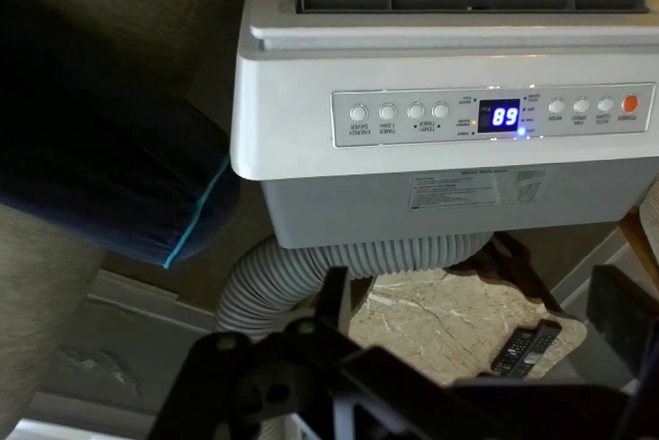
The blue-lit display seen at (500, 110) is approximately 1.5 inches in width.
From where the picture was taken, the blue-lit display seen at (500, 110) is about 16.4 inches away.
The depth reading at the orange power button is 17.3 inches.
